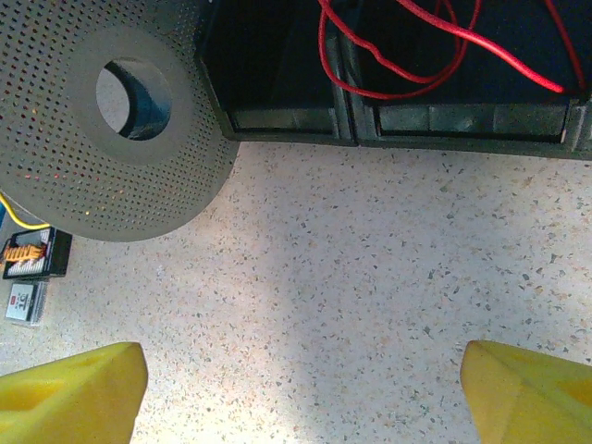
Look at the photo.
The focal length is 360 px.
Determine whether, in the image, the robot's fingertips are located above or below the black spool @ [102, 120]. In the image, the robot's fingertips are below the black spool @ [102, 120].
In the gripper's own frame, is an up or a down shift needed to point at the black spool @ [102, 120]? It's up.
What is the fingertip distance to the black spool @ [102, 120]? Distance is 21.1 centimeters.
